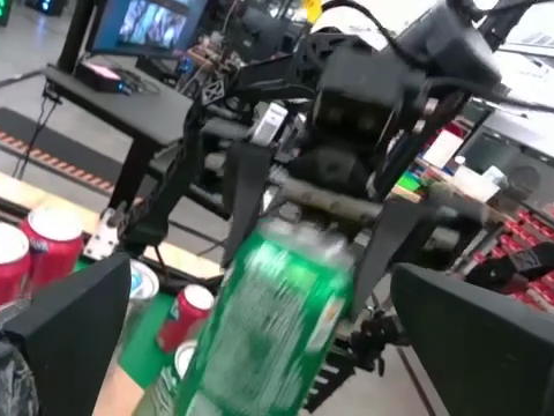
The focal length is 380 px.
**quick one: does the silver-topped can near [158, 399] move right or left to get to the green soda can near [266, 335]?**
right

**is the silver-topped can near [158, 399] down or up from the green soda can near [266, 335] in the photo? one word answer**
down

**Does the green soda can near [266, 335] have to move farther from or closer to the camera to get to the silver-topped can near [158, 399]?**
farther

